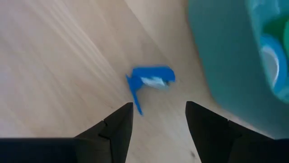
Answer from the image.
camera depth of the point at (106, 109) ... 5 in
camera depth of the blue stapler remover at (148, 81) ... 5 in
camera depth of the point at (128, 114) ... 3 in
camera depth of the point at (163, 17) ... 6 in
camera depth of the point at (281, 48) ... 5 in
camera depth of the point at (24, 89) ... 5 in
